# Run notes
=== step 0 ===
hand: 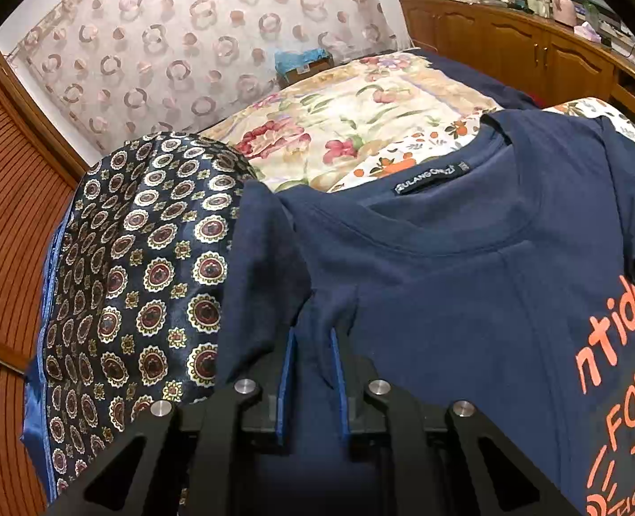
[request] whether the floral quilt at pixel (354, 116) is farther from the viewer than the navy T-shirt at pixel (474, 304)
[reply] Yes.
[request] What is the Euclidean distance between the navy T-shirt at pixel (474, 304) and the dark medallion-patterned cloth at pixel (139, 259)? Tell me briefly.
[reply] roughly 0.149 m
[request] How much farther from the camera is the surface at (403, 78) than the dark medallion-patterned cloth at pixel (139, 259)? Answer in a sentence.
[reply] Depth difference is 0.699 m.
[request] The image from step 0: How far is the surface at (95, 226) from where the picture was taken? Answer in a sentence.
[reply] The camera is 0.126 m from the surface at (95, 226).
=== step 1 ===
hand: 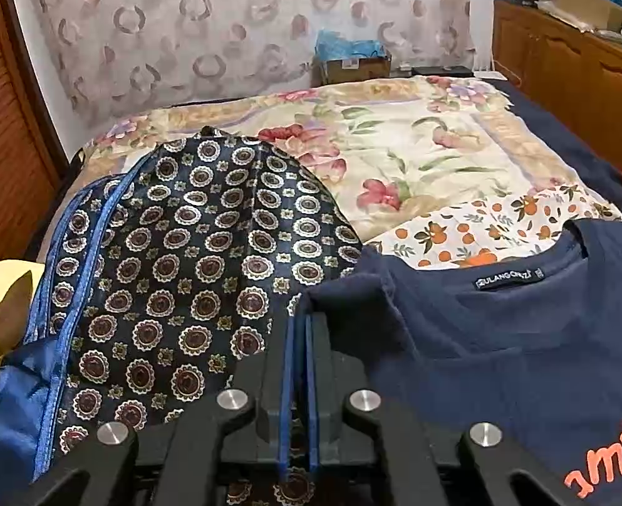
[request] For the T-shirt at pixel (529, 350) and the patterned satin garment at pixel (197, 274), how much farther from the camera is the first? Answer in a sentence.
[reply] The gap is 0.031 m.
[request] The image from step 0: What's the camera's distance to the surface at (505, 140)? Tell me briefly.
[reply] Estimated at 0.158 m.
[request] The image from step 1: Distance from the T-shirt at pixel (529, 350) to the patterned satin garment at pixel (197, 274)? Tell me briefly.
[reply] 0.195 m or so.
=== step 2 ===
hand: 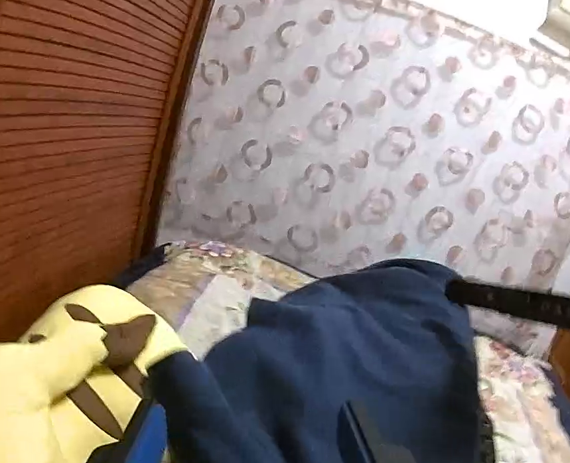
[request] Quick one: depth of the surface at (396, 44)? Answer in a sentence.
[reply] It's about 1.733 m away.
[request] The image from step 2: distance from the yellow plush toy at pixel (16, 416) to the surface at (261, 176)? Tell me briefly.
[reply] Somewhere around 1.751 m.
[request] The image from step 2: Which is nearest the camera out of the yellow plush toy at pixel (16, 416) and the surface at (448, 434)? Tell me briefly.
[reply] The surface at (448, 434).
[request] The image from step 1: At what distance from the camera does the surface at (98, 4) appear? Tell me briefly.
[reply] Depth: 1.269 m.
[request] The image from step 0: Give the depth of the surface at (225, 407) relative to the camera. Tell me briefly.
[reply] About 0.062 m from the camera.
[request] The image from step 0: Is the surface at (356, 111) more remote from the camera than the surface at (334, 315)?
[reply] Yes.
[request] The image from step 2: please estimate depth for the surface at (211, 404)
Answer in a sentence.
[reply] Its depth is about 0.129 m.
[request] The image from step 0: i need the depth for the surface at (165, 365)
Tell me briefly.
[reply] 0.079 m.
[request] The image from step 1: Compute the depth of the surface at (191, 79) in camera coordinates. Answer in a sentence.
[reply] The surface at (191, 79) sits about 1.622 m away.
